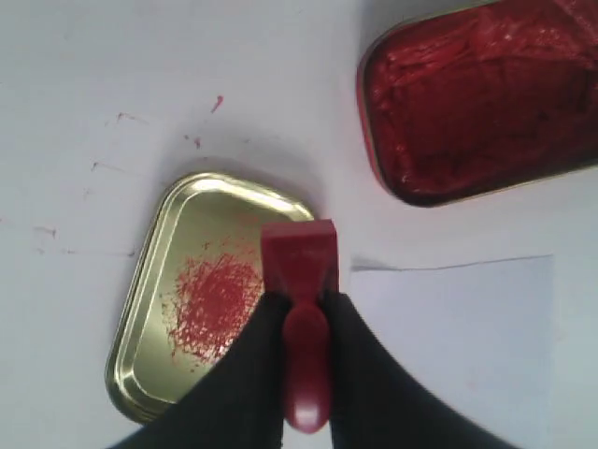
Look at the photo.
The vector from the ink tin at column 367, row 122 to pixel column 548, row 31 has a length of 9 cm.
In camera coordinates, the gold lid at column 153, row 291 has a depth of 24 cm.
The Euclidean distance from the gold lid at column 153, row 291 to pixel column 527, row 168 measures 19 cm.
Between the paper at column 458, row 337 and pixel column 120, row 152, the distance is 20 cm.
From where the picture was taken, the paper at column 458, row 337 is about 25 cm away.
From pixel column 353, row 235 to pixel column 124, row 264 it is 12 cm.
